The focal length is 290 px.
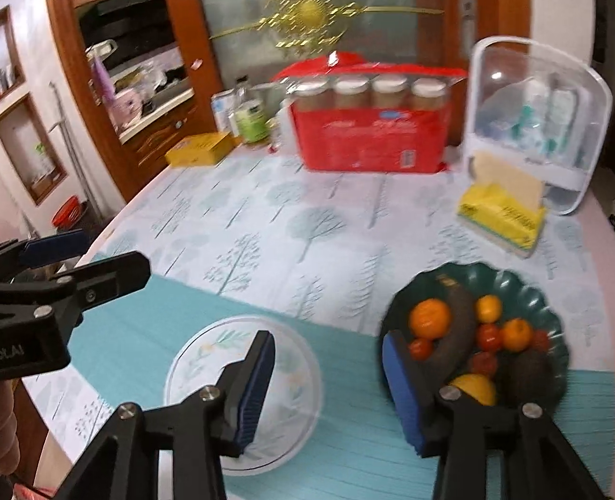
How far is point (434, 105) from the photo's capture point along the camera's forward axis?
403 mm

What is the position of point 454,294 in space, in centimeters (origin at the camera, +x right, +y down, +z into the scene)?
(16.8, 5.0, 29.8)

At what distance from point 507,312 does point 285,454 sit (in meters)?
0.305

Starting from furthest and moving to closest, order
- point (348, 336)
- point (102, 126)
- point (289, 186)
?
point (102, 126) > point (289, 186) > point (348, 336)

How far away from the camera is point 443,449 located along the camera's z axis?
57 mm

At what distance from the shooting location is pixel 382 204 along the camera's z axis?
1.553 ft

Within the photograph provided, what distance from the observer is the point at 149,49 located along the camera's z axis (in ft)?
5.068

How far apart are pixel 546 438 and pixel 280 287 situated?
1.180ft

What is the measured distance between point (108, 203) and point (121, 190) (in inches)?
10.72

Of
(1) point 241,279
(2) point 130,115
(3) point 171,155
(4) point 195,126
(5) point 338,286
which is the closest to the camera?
(5) point 338,286

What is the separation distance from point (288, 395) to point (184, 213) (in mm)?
430

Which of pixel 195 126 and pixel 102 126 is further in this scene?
pixel 195 126

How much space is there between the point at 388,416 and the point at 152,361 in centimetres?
31.0

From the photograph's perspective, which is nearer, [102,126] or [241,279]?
[241,279]

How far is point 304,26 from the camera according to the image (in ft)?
1.725

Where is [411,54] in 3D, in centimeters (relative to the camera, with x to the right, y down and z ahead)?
(22.9, -45.7, 52.3)

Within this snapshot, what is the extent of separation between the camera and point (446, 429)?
60mm

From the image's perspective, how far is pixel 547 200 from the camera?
39.1 cm

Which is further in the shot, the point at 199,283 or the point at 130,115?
the point at 130,115

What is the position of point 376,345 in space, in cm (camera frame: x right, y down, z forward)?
(7.5, 10.5, 29.7)

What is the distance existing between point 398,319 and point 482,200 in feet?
0.738

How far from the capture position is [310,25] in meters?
0.521

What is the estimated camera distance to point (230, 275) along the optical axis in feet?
1.382
